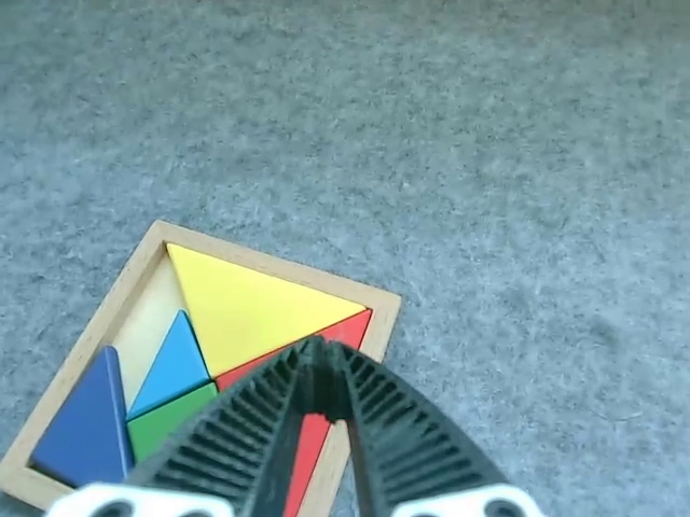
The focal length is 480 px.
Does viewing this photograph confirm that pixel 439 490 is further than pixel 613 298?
No

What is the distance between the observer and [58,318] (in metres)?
0.215

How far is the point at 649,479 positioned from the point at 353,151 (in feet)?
0.631

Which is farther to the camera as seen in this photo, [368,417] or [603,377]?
[603,377]

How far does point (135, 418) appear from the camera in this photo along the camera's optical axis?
0.185 m

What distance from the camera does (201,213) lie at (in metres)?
0.239

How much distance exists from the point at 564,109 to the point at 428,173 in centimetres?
8.8

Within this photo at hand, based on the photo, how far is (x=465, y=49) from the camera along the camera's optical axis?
291 millimetres

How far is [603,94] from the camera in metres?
0.271

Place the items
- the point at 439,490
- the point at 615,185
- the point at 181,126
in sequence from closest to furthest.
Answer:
the point at 439,490 < the point at 615,185 < the point at 181,126

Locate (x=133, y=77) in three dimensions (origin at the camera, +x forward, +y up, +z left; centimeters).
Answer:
(28.5, 10.6, 13.1)

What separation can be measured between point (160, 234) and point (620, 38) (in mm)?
285

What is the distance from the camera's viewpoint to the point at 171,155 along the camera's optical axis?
0.256 meters

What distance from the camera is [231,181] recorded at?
24.8 cm

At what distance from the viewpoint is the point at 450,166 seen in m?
0.249

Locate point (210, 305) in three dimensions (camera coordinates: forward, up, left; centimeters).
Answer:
(20.5, -2.0, 6.2)

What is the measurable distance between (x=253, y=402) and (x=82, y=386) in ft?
0.418

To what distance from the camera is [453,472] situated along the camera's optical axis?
0.083 m

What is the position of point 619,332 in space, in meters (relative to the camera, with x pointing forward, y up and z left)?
(0.206, -0.031, -0.111)

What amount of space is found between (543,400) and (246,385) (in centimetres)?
13.6

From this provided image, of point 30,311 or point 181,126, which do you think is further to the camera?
point 181,126

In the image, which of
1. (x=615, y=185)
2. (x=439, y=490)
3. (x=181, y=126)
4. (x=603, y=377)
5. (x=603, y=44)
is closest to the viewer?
(x=439, y=490)

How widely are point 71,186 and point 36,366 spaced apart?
0.093 m
